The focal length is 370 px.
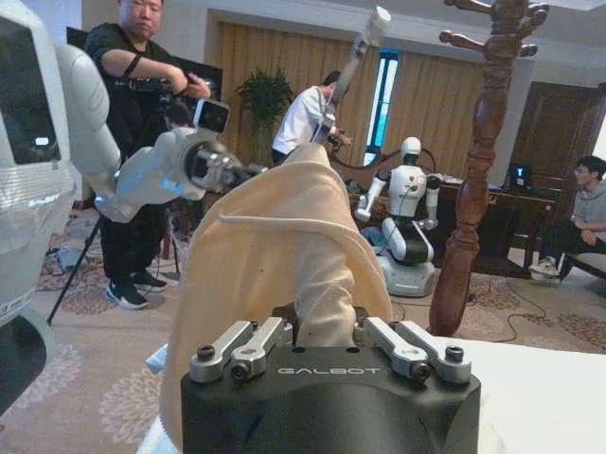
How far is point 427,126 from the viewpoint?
17.046 feet

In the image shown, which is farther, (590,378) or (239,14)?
(239,14)

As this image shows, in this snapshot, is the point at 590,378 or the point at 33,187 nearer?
the point at 33,187

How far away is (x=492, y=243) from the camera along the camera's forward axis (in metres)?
3.801

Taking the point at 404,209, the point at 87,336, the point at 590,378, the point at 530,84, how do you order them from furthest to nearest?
1. the point at 530,84
2. the point at 404,209
3. the point at 87,336
4. the point at 590,378

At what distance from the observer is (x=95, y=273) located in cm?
237.7

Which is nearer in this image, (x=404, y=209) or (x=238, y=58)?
(x=404, y=209)

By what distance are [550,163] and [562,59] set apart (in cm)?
120.3

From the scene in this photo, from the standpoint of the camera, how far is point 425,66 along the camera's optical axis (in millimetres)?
5005

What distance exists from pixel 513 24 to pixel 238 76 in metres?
4.388

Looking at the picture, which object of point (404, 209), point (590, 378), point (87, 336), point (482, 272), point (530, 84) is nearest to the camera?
point (590, 378)

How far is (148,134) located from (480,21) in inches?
154.16

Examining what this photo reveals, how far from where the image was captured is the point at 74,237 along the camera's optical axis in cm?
291.9

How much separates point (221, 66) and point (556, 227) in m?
4.237

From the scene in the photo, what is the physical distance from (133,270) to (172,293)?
27.3 cm

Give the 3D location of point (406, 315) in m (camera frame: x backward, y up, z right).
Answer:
(-2.470, -0.579, 0.719)

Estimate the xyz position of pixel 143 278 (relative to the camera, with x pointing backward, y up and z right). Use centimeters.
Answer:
(-226.1, -30.4, -95.4)

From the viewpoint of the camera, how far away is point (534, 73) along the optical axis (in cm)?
434.3

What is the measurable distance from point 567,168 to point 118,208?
527.4 cm

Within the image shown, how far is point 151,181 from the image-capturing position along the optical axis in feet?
2.043

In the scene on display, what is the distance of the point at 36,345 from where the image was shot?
533 mm

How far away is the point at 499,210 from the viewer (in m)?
3.662

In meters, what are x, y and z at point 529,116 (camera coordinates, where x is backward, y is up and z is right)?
(-4.394, 1.346, 2.761)
